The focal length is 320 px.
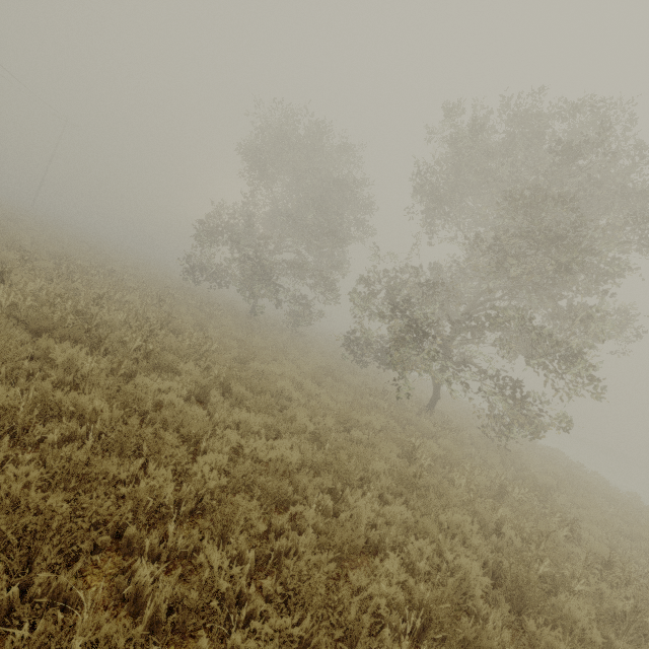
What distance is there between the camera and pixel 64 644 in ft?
6.88

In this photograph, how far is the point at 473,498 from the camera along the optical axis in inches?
257

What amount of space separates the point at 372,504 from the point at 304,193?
18.7m

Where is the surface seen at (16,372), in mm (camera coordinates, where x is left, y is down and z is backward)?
(4605, 721, -4855)

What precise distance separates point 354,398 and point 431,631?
31.1 feet

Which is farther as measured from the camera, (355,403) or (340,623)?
(355,403)

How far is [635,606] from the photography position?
16.3 ft

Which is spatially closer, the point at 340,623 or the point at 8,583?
the point at 8,583

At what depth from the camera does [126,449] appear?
4.29 m

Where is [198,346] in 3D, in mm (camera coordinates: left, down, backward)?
(3565, 616, -9164)

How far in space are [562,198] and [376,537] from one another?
1010 cm

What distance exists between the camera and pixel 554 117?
11602 millimetres

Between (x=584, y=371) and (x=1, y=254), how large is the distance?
59.3 feet

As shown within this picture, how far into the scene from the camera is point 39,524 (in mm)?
2527

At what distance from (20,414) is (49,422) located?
1.03 meters

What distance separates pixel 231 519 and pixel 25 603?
1.71 m

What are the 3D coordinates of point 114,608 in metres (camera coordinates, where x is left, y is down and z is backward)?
(1.73, 2.34, -2.67)

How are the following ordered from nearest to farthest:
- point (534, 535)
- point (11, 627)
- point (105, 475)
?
1. point (11, 627)
2. point (105, 475)
3. point (534, 535)

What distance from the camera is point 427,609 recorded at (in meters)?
3.58

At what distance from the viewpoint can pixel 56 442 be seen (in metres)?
4.02

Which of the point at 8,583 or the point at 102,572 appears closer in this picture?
the point at 8,583

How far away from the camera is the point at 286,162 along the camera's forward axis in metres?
22.6

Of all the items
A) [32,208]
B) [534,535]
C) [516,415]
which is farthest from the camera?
[32,208]
